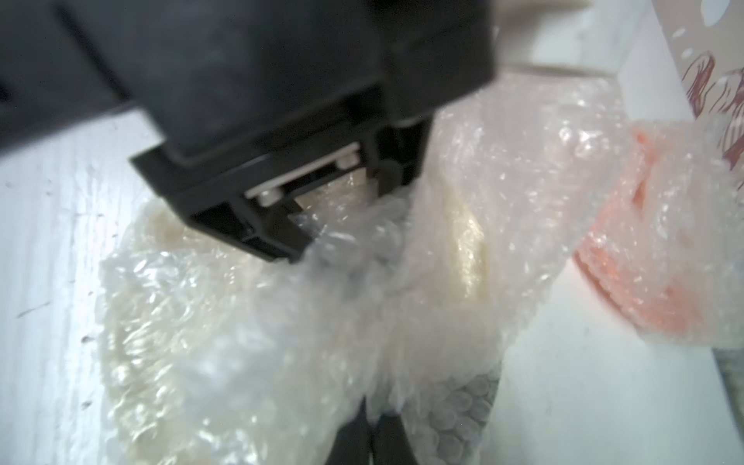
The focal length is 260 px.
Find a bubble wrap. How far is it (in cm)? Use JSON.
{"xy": [662, 247], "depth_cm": 15.8}
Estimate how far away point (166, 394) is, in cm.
9.4
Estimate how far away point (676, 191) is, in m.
0.158
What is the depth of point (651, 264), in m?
0.160
